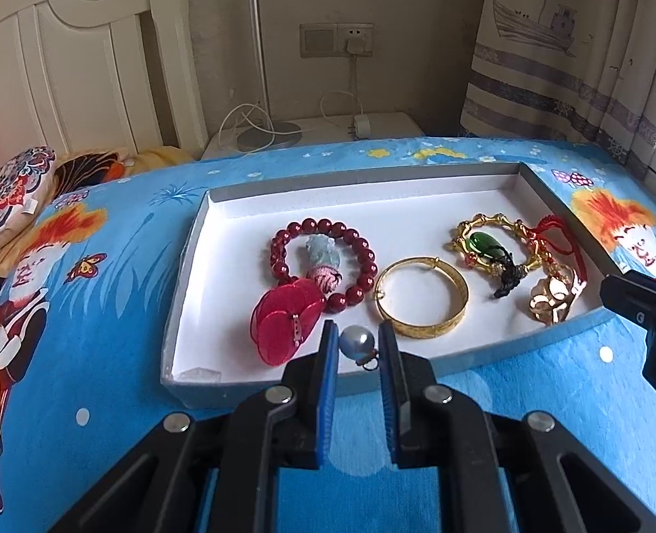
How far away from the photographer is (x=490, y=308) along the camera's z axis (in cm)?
19.7

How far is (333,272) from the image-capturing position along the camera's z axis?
21.1 cm

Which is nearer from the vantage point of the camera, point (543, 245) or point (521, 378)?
point (521, 378)

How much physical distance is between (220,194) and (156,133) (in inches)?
26.24

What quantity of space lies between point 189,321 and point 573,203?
14.17 inches

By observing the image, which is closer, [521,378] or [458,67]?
[521,378]

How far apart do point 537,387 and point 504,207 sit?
173 mm

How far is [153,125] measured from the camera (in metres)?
0.73

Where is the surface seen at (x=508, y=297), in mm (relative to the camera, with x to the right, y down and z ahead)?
(120, 22, 202)

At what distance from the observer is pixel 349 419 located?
160mm

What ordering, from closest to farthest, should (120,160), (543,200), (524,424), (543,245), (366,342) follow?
(524,424) < (366,342) < (543,245) < (543,200) < (120,160)

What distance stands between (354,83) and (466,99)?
30.4 cm

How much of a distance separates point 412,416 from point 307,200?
0.740 feet

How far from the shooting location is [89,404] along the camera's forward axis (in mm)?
162

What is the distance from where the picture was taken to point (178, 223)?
27.3 cm

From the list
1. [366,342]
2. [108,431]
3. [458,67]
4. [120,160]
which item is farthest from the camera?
[458,67]

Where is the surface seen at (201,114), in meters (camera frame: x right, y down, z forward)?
(-0.325, -0.372, 0.735)

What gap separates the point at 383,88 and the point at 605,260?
74.5 cm

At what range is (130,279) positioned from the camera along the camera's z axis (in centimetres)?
23.5

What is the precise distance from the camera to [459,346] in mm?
181

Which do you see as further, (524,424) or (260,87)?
(260,87)

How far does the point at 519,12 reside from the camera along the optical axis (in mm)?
388

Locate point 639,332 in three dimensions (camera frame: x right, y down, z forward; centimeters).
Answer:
(23.0, 5.5, 16.5)
